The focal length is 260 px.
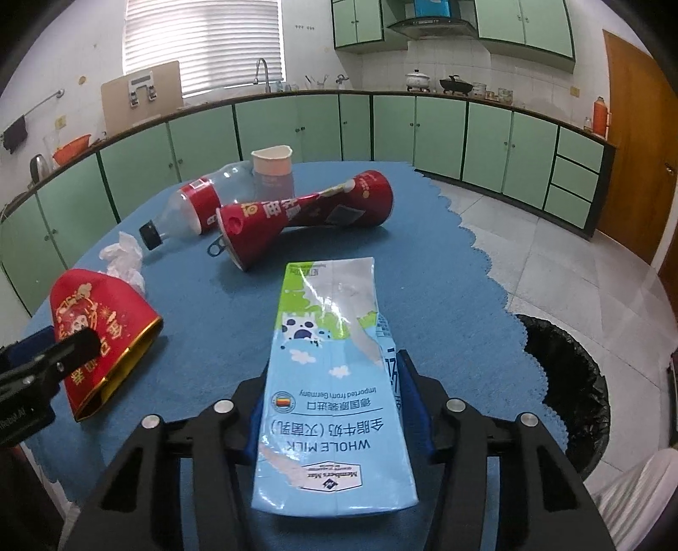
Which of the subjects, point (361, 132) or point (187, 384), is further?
point (361, 132)

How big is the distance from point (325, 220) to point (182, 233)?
0.164 metres

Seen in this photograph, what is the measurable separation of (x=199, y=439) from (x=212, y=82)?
2.322m

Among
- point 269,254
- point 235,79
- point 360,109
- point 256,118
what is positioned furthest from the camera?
point 360,109

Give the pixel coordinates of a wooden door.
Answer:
(636,140)

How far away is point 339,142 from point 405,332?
220.6 cm

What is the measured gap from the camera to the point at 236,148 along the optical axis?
1.384 metres

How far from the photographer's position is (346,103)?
180.2cm

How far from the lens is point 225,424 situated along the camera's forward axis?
0.067 meters

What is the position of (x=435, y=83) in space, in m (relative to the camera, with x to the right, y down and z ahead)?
(0.939, -2.017, 1.842)

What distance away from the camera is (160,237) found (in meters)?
0.222

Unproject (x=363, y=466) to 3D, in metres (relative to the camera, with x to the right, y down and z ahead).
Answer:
(0.007, 0.053, 0.063)

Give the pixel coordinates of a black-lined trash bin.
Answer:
[564,382]

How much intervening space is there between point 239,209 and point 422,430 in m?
0.159

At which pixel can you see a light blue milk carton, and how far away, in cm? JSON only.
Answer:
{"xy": [331, 373], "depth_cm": 9.2}

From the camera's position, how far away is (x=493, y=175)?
160.8 cm

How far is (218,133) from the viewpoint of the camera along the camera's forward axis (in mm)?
1244

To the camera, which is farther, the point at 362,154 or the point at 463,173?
the point at 362,154

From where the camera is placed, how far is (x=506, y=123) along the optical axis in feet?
4.272

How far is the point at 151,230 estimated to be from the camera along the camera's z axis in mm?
212
